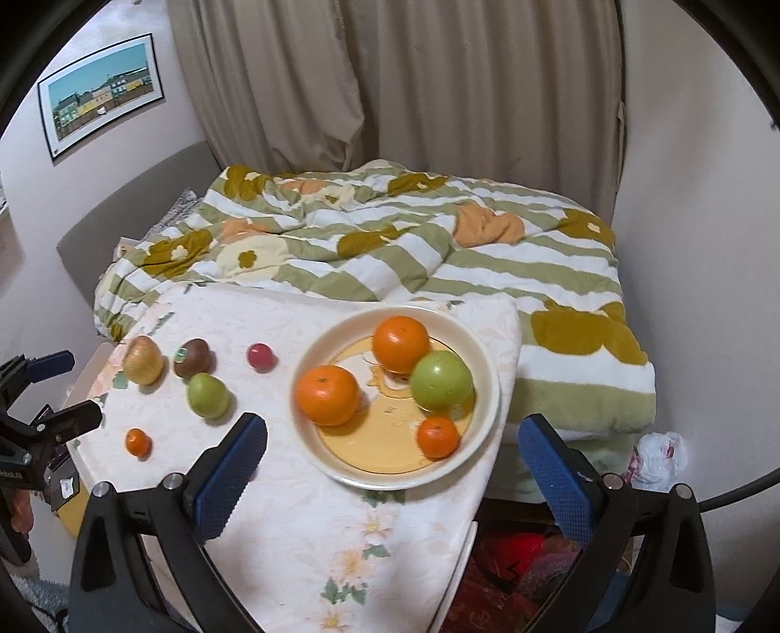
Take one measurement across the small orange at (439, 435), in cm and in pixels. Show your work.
Actual size ≈ 3.5 cm
Opposite edges: (420, 449), (455, 425)
Size in pixels = √((455 − 420)² + (449 − 425)²) = 42 px
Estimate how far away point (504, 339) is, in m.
0.313
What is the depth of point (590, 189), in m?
1.003
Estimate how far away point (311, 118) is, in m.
1.128
